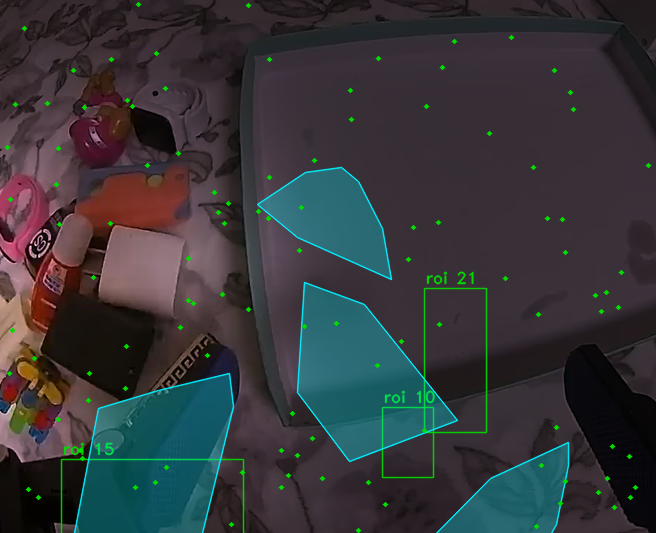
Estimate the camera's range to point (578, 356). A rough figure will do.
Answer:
Around 9 centimeters.
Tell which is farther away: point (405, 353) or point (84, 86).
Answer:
The more distant is point (84, 86).
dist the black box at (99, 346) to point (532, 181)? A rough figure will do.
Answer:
Around 26 centimeters.
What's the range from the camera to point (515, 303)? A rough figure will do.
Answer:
22 centimeters or so.
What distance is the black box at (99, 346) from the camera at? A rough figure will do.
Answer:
The black box at (99, 346) sits about 20 centimeters away.
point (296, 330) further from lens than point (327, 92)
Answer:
no
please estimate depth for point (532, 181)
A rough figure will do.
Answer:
Depth: 24 centimeters.
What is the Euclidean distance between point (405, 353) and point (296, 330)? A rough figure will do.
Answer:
Estimated: 6 centimeters.
